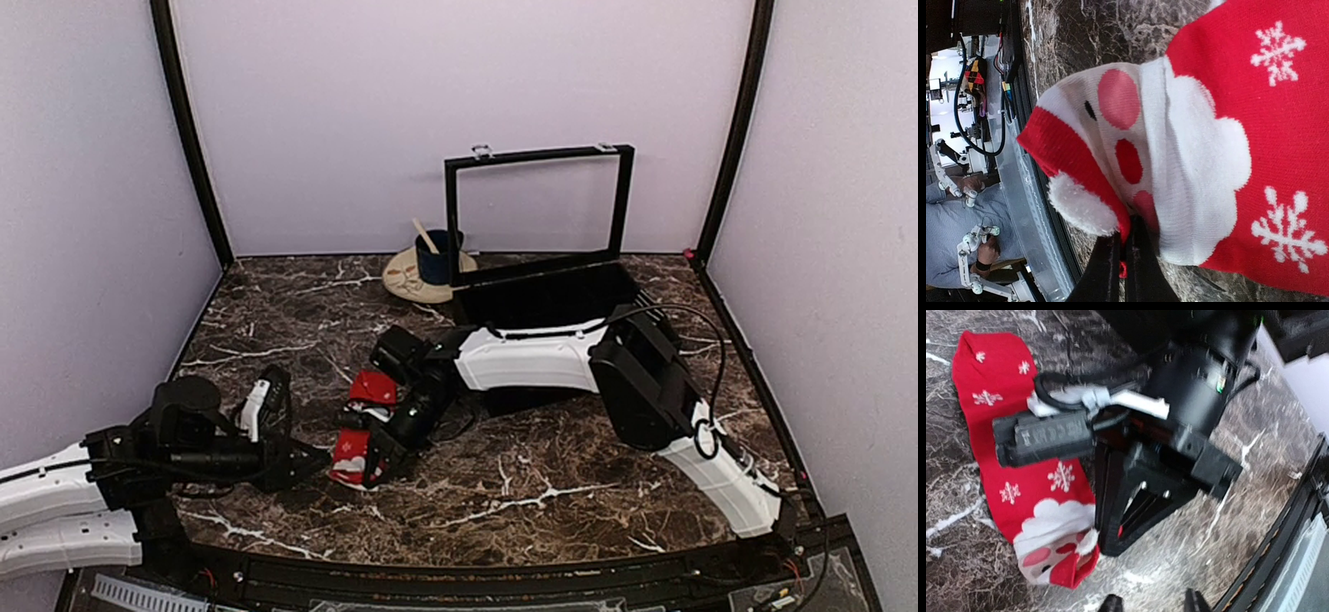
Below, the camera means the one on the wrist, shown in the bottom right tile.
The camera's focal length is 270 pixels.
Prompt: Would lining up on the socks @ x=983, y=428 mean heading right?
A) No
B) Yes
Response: A) No

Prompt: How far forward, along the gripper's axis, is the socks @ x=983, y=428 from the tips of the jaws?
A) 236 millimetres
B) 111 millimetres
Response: B) 111 millimetres

